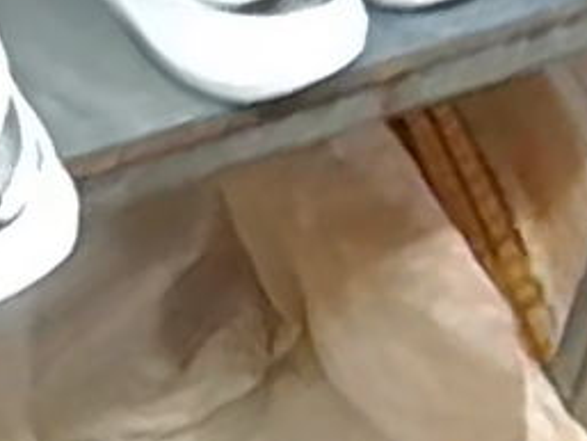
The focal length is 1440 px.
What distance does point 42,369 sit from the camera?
51.43 inches

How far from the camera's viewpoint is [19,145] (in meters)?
0.49

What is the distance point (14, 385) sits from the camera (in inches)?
46.76

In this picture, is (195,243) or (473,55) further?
(195,243)

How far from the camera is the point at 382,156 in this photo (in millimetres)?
1130

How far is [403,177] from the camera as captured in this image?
1130 mm

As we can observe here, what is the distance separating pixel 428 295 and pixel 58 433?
0.41 metres

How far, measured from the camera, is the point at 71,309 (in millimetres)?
1305

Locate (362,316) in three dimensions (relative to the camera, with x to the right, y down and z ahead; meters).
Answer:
(0.053, 0.074, 1.127)

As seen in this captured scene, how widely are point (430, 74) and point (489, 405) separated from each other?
0.45 m

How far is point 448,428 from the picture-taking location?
43.19 inches

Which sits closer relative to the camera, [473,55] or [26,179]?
[26,179]

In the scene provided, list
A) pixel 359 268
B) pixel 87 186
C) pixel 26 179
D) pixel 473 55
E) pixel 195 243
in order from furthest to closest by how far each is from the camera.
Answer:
1. pixel 195 243
2. pixel 359 268
3. pixel 473 55
4. pixel 87 186
5. pixel 26 179

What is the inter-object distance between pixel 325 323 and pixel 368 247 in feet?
0.28

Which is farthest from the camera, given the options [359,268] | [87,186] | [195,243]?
[195,243]

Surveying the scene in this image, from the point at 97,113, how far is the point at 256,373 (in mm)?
764

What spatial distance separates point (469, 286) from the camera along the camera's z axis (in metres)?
1.07

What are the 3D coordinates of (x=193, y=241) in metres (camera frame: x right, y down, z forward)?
(-0.092, 0.019, 1.321)

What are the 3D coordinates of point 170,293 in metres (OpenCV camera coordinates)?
(-0.113, 0.067, 1.328)

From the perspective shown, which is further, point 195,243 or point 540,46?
point 195,243

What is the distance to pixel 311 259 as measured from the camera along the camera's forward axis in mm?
1131

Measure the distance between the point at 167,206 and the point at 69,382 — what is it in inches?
7.18

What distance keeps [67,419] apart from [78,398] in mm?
21
